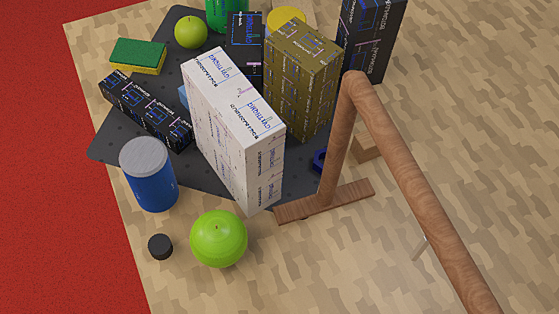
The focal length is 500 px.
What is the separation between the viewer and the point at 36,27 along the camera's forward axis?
7.078 feet

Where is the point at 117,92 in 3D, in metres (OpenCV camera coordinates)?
(-0.272, -0.107, 0.834)

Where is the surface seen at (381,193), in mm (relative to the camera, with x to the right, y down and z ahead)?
(160, 57, 798)

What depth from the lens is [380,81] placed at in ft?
2.968

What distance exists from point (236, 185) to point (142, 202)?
5.60 inches

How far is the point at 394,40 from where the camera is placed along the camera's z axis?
0.817 metres

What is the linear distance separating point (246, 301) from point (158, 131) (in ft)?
0.992

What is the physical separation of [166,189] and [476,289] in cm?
45.2

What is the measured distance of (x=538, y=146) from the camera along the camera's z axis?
2.797 ft

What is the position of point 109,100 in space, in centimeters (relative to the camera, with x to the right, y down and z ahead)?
(-29.5, -9.8, 86.4)

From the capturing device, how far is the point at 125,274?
161.2cm

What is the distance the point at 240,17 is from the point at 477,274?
0.622 meters

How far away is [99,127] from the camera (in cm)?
84.4

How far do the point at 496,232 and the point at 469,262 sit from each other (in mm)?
392

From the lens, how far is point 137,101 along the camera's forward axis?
82.7cm

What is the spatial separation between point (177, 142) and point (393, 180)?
34.9 cm

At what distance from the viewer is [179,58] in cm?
92.8

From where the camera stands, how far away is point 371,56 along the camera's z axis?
835 mm

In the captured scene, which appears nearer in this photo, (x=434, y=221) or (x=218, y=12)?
(x=434, y=221)
